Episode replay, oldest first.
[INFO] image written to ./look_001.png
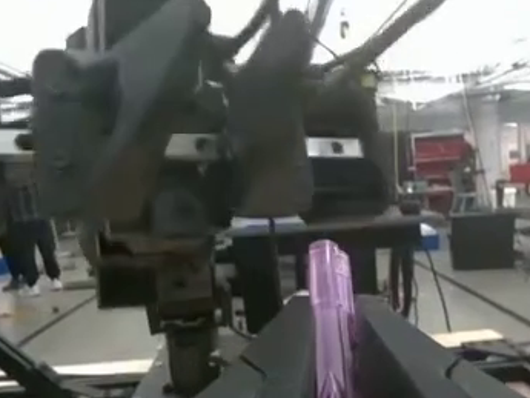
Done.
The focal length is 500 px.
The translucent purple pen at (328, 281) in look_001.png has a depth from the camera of 0.1 meters.
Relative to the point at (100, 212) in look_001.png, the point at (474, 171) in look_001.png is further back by 4.4 meters.
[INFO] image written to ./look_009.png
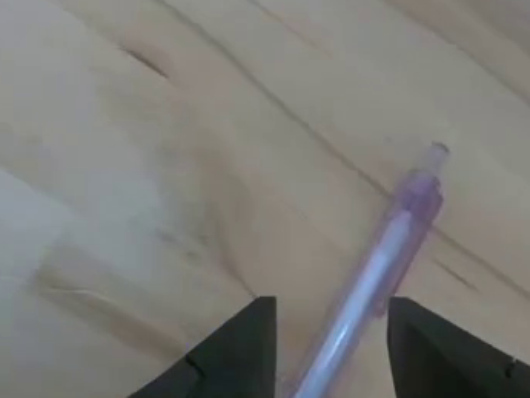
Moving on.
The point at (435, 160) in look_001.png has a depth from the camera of 4.6 meters.
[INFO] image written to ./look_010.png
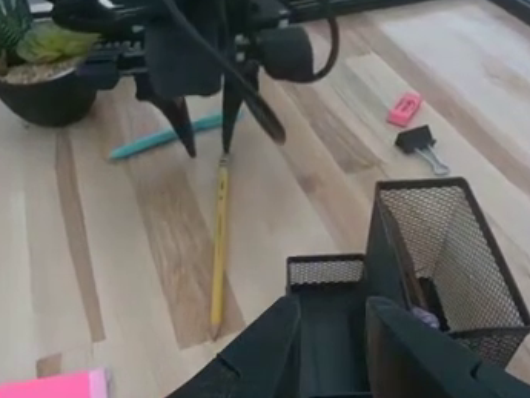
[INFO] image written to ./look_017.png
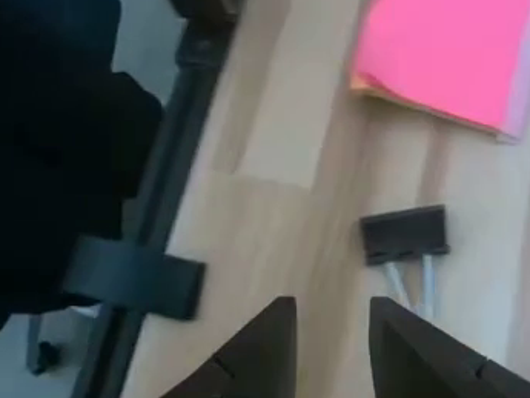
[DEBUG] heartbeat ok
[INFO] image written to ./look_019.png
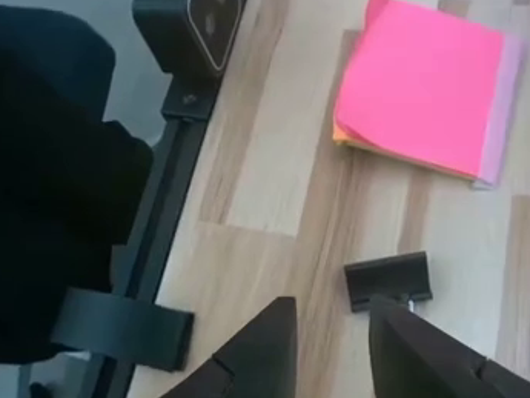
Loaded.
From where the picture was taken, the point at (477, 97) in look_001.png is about 4.6 meters away.
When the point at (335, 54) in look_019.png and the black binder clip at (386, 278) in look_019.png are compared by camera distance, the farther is the point at (335, 54) in look_019.png.
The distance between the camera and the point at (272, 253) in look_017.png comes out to 0.2 meters.
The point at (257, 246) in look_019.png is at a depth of 0.2 meters.
